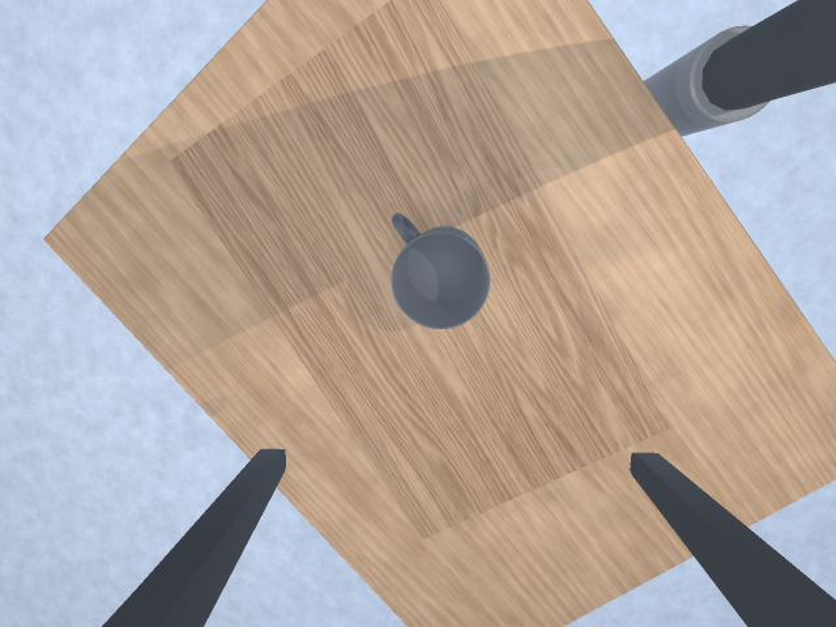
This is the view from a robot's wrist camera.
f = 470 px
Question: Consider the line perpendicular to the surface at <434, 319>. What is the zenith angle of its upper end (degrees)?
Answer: 89

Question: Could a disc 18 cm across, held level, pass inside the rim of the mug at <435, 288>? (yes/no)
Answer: No.

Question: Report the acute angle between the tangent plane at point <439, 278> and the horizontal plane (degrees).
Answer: 0

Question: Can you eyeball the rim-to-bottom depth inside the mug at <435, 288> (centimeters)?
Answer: 11

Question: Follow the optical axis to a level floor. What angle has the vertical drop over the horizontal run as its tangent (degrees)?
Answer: 75

